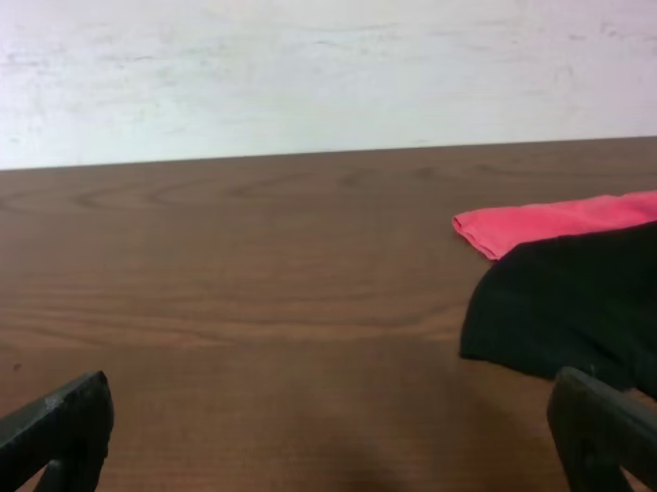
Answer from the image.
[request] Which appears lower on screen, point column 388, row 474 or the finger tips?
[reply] point column 388, row 474
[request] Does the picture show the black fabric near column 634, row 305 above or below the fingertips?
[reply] above
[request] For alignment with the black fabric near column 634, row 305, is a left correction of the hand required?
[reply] nope
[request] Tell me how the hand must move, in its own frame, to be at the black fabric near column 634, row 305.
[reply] right by 21.9 cm, down by 10.0 cm and forward by 19.8 cm
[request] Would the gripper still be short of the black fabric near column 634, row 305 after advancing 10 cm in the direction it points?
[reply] yep
